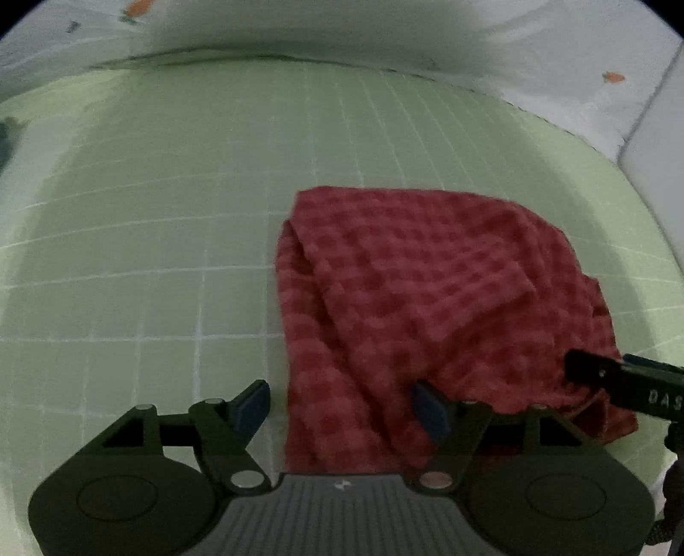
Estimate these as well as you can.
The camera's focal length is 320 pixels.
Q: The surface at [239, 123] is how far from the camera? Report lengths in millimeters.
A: 261mm.
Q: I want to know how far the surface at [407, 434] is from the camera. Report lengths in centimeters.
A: Looks like 13.0cm.
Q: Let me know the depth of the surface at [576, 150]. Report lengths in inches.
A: Looks like 16.9in.
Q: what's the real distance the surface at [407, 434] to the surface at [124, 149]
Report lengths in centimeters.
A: Roughly 33.0cm.
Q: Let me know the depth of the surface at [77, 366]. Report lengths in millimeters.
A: 139mm from the camera.
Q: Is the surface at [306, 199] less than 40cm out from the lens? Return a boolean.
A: True
